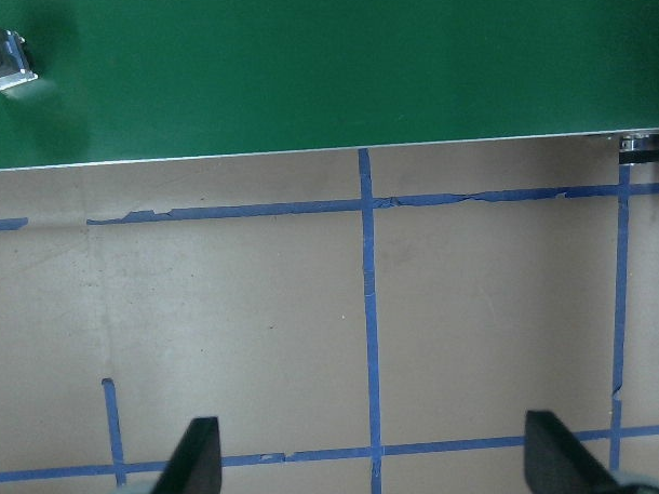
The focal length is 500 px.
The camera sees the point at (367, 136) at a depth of 37.4 centimeters.
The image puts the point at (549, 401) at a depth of 49.1 centimeters.
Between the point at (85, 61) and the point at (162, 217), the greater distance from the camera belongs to the point at (162, 217).
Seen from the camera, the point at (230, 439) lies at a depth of 48.4 centimeters.
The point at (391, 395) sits 48.4 centimeters from the camera.
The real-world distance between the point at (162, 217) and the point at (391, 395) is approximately 27.0 centimeters.
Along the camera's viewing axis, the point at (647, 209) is 46.6 centimeters out.
